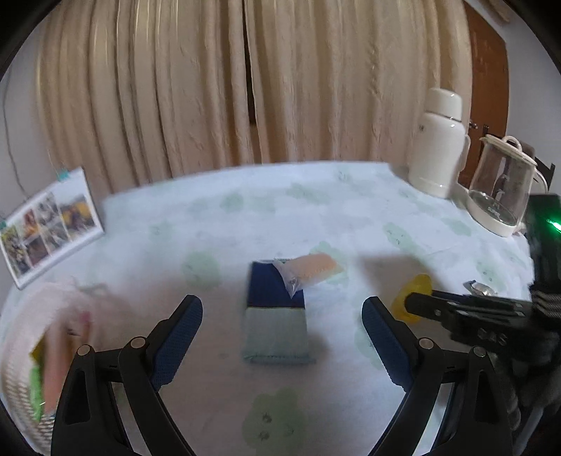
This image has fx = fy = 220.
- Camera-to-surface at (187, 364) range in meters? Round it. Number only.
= 0.15
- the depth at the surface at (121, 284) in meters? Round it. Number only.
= 0.22
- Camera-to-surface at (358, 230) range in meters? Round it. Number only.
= 0.30
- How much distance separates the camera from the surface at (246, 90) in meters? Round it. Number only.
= 0.64
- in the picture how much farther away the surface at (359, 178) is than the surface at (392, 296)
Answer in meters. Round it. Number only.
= 0.24
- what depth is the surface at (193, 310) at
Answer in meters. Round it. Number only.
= 0.10
